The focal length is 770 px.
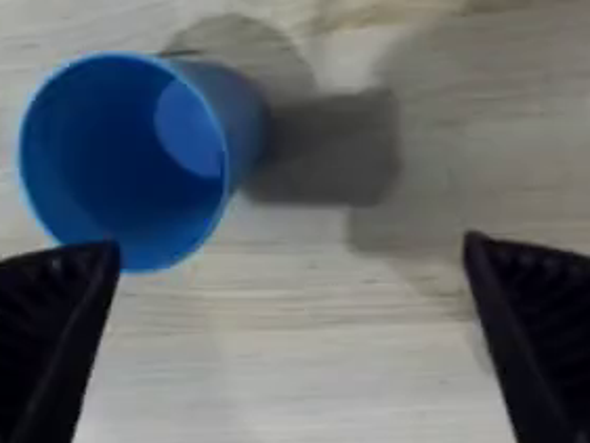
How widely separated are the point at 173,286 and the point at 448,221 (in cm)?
13.6

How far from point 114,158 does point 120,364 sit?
12.6 cm

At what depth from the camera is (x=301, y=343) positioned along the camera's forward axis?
0.374m

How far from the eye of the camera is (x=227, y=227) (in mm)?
365

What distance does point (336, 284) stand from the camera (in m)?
0.363

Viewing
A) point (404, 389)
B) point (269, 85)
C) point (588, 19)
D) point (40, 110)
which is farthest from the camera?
point (404, 389)

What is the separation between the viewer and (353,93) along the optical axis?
1.110ft

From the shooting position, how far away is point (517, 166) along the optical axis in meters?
0.334

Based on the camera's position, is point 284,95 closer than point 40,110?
No

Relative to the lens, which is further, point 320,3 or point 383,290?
point 383,290

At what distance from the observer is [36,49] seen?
0.359 metres

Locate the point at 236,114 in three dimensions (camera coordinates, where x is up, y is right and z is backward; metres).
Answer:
(0.040, -0.022, -0.283)

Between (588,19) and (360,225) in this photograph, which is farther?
(360,225)

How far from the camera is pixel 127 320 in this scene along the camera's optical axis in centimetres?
38.8

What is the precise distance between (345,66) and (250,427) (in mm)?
186

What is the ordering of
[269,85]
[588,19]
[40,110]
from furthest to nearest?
[269,85] → [588,19] → [40,110]

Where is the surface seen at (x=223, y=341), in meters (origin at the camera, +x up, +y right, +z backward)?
(-0.059, -0.035, -0.381)

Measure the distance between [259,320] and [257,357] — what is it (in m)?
0.020

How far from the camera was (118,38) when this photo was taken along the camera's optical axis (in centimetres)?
35.1

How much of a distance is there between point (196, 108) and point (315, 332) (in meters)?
0.121

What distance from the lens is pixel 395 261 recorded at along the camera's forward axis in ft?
1.165

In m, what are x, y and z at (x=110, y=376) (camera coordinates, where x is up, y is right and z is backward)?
(-0.080, -0.095, -0.398)

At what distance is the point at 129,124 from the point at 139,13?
0.178 feet
